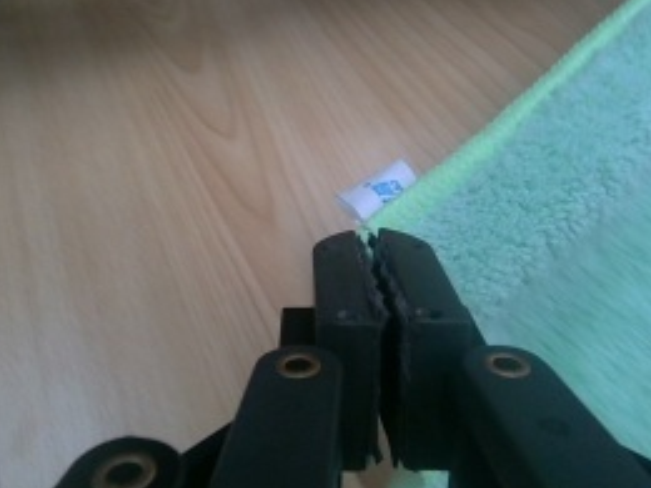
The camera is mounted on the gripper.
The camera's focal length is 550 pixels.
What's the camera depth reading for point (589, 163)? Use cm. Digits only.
17.6

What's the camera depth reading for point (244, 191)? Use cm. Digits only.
18.8

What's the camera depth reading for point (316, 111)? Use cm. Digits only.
20.3

